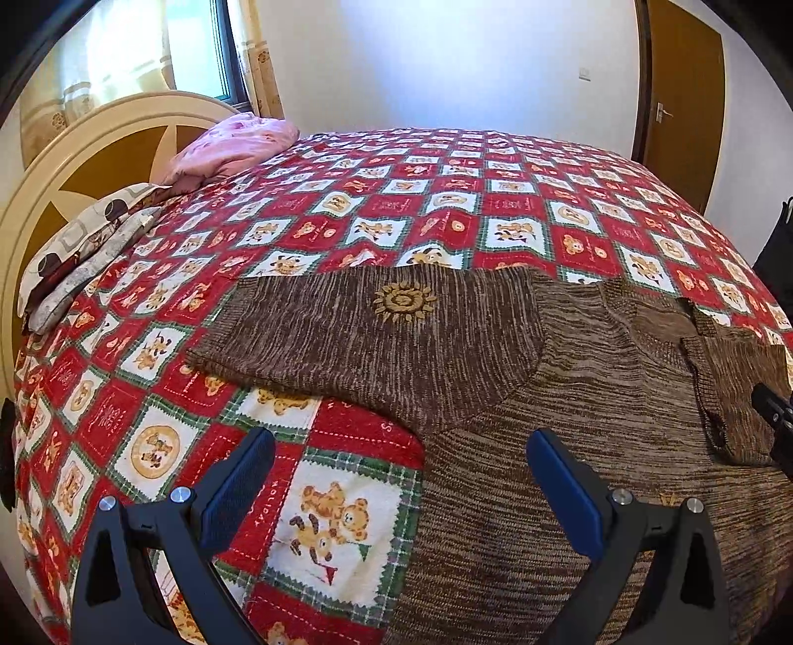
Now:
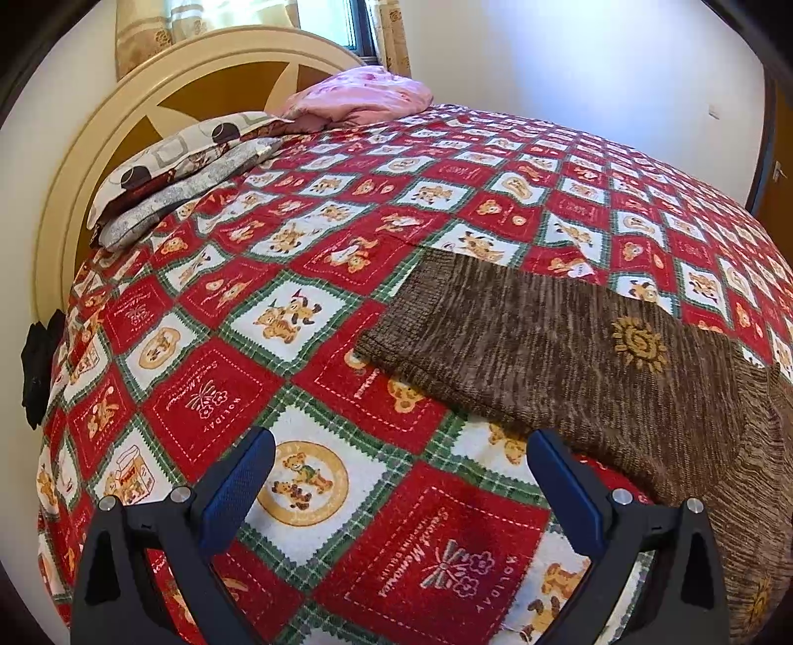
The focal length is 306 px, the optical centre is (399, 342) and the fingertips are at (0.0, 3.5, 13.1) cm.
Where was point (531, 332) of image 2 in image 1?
[299, 319]
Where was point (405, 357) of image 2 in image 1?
[209, 358]
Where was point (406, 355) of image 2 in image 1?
[210, 357]
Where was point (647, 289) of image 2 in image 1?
[429, 253]
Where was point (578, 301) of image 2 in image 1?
[348, 284]
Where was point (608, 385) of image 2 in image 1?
[361, 342]
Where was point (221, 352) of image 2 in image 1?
[116, 385]
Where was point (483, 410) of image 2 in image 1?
[252, 380]
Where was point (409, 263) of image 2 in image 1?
[228, 294]
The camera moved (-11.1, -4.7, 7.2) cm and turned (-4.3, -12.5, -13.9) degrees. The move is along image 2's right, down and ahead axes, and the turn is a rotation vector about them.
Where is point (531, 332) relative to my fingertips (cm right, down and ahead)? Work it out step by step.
In image 1: (299, 319)
Lens distortion: too large to triangulate
Depth by eye ≈ 19.7 cm
Right of the camera ≈ 9.0 cm
Down from the camera ≈ -0.7 cm
From the fingertips = (right, down, depth) − fingertips = (9.0, -0.7, 19.7) − (0.0, 3.5, 13.1) = (9.0, -4.2, 6.6) cm
Would closing now pinch that exact spot? no
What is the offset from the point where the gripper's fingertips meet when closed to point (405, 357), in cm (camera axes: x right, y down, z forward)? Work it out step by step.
In image 1: (209, 358)
Lens distortion: too large to triangulate
Depth by eye ≈ 18.4 cm
Right of the camera = (x − centre x) × depth / focal length = (405 − 399) × 18.4 / 306 = 0.4 cm
Down from the camera = (y − centre y) × depth / focal length = (357 − 342) × 18.4 / 306 = 0.9 cm
From the fingertips = (right, down, depth) − fingertips = (0.4, 0.9, 18.4) − (0.0, 3.5, 13.1) = (0.4, -2.6, 5.3) cm
Would closing now pinch that exact spot? no
